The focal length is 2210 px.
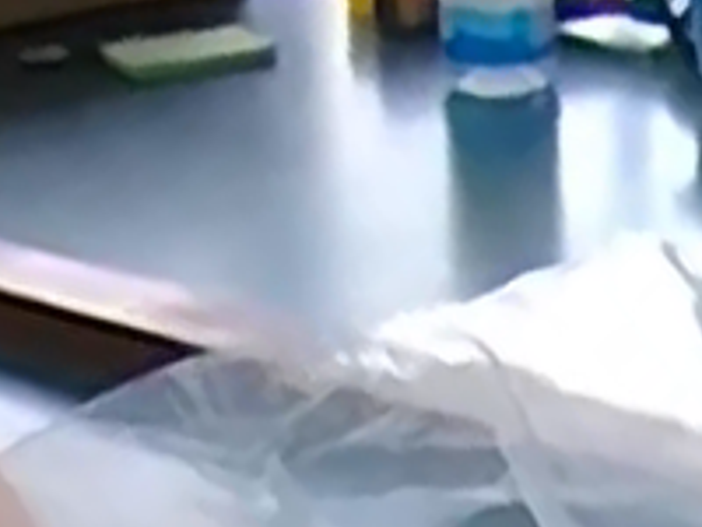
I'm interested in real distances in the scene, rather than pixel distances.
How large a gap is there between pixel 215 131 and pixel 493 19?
0.20 meters

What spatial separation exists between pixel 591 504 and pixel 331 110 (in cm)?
83.1

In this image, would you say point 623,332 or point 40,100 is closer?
point 623,332

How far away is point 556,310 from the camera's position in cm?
97.0

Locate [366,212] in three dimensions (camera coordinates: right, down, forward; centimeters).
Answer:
(1.0, -3.1, 136.3)

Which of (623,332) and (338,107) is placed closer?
(623,332)

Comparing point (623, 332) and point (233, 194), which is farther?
point (233, 194)

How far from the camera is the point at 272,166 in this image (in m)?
1.34

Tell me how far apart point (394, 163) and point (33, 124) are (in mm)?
217

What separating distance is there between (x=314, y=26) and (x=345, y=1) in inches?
2.73

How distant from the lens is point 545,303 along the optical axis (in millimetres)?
968

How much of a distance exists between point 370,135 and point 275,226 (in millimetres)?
80

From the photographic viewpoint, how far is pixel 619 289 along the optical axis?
0.98 metres

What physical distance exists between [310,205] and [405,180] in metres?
0.06

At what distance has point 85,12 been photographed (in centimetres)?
150.7

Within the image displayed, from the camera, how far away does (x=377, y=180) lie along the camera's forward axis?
4.446 feet

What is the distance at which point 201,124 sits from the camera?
52.46 inches

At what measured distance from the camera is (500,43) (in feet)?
4.05

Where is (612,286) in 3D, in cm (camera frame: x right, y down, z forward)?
(11.6, 1.0, 98.1)

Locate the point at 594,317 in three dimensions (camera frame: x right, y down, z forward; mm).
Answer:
(108, 24, 976)

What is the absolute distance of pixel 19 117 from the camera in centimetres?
133.4
